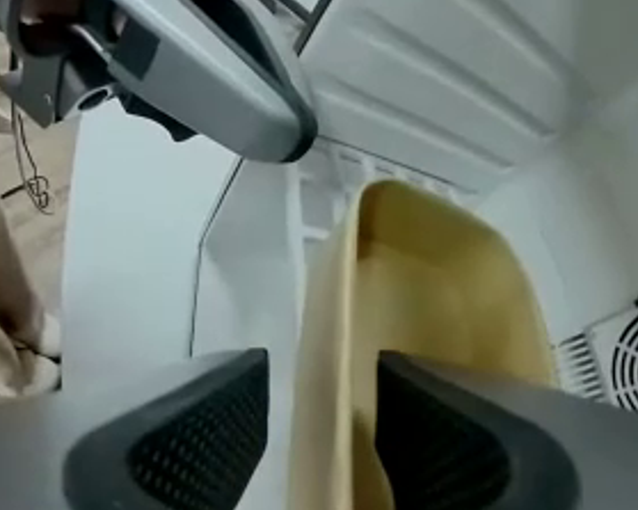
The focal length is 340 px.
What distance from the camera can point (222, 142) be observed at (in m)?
0.121

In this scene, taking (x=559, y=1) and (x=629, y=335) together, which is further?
(x=629, y=335)

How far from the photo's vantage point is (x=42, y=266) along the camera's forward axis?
103.7 centimetres

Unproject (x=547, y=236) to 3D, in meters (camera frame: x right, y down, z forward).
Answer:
(0.174, -0.009, 0.234)

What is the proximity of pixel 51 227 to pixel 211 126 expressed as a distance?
53.80 inches

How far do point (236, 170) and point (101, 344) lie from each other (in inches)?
8.22

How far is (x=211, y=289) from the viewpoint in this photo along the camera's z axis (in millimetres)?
324

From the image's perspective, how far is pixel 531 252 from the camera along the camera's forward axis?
0.245 metres

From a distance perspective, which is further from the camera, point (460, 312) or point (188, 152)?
point (188, 152)

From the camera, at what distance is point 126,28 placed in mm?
94

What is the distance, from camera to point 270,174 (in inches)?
8.92

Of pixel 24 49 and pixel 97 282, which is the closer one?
pixel 24 49

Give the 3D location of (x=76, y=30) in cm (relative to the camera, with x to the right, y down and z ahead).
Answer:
(-10.3, -8.8, 10.6)

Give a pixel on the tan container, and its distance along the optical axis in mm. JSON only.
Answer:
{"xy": [431, 275], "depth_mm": 175}

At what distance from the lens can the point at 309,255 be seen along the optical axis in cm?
16.3

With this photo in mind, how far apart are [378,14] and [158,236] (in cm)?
31.4

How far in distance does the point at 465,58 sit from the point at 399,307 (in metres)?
0.135

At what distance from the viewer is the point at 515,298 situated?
16.0cm
